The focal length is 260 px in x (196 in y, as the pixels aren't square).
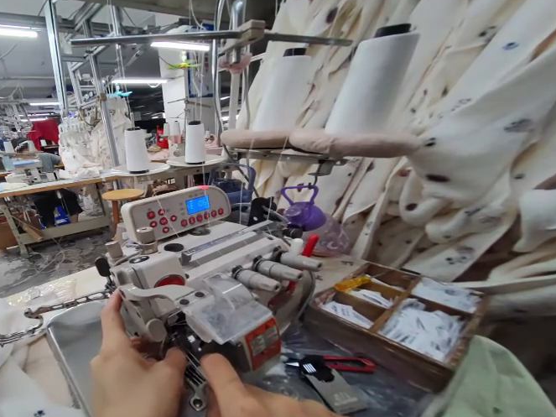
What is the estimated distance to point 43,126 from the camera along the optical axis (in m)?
2.490

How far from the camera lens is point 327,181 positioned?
2.376ft

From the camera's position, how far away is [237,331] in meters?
0.158

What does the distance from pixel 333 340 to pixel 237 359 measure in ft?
0.587

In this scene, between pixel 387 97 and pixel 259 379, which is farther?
pixel 387 97

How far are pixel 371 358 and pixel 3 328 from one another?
505mm

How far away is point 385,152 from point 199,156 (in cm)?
30.9

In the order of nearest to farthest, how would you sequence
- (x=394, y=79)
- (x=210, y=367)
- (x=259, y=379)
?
(x=210, y=367) → (x=259, y=379) → (x=394, y=79)

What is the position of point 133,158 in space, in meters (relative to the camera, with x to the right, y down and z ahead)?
(-0.264, -0.138, 0.474)

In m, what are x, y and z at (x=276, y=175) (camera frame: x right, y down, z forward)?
(-0.007, -0.124, 0.839)

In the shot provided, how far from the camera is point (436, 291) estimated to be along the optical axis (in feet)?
1.742

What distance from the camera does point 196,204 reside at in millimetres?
331

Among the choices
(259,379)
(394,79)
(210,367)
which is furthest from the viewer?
(394,79)

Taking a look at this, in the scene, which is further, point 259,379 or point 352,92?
point 352,92

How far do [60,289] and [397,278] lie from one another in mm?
614

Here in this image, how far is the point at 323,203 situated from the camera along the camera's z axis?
0.750m

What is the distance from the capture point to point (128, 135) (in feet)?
1.497

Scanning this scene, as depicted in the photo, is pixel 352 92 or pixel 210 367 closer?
pixel 210 367

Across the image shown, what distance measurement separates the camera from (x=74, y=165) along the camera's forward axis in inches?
66.37

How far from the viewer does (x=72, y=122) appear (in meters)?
2.008

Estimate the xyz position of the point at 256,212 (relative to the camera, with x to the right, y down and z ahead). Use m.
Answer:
(-0.028, 0.007, 0.418)

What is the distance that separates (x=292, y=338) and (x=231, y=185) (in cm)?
35.1

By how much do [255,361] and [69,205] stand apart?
2.443 metres
